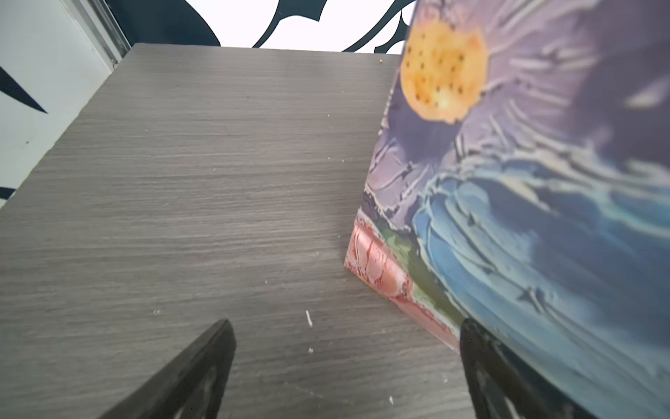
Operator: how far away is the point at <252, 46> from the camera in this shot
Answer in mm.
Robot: 389 millimeters.
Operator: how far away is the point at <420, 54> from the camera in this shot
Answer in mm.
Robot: 70 millimeters.
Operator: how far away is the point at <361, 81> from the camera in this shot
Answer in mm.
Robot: 330 millimeters.
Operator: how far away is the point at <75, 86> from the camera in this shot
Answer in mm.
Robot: 318 millimeters.
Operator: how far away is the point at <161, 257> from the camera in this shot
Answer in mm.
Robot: 172 millimeters.
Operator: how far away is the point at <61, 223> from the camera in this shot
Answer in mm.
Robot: 181 millimeters.
